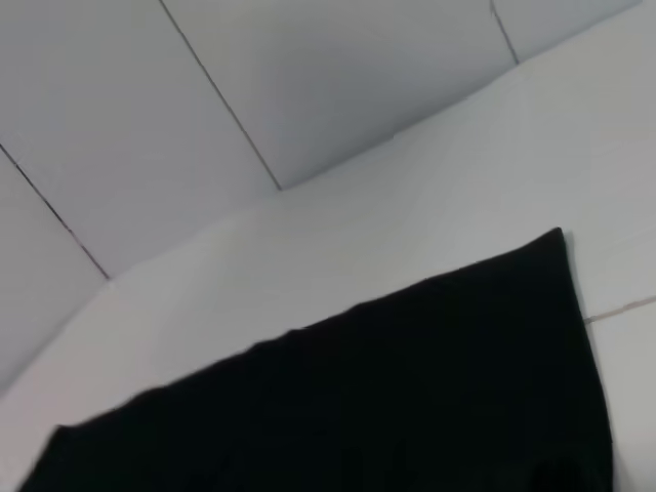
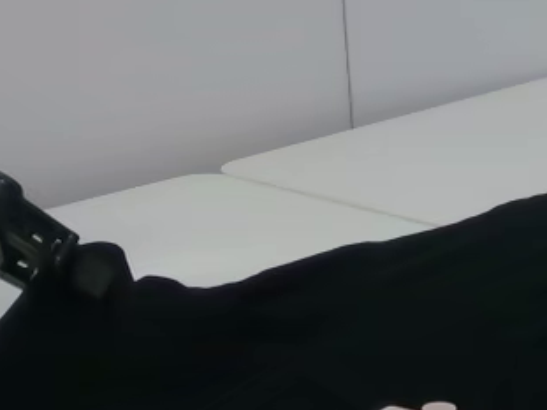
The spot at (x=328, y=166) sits 88 centimeters from the camera.
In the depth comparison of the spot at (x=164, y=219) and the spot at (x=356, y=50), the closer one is the spot at (x=164, y=219).
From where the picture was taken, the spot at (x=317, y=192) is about 80 centimeters away.
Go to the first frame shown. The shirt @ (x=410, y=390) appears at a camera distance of 37 centimeters.
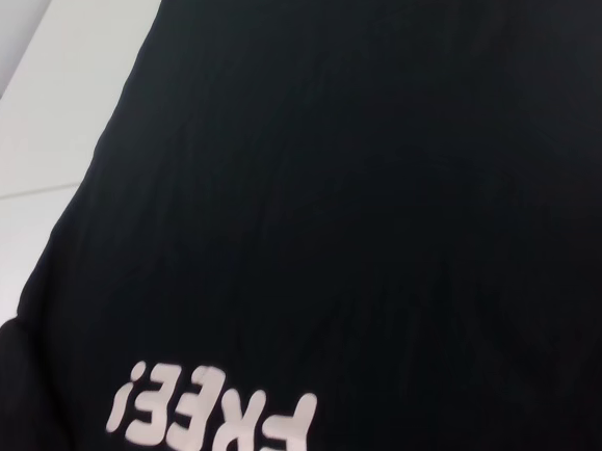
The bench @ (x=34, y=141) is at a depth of 74 centimeters.
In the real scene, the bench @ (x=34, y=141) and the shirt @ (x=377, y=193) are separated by 50 centimeters, point to point.
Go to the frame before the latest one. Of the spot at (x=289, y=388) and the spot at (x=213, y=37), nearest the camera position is the spot at (x=289, y=388).
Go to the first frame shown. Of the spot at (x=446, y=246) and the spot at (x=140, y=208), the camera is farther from the spot at (x=140, y=208).
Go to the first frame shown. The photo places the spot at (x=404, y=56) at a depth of 84 centimeters.
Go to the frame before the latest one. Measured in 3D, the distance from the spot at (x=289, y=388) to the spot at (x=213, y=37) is 54 centimeters.
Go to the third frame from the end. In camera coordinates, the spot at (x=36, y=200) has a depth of 107 centimeters.
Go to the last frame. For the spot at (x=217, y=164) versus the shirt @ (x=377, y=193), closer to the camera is the shirt @ (x=377, y=193).
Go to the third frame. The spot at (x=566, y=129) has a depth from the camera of 35 centimeters.
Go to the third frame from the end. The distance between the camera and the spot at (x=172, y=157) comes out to 98 centimeters.
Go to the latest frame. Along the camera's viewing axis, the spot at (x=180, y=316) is 45 centimeters out.
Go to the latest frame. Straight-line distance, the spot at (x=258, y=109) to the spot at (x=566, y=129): 25 centimeters.
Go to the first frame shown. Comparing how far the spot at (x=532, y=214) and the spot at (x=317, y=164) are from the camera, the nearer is the spot at (x=532, y=214).
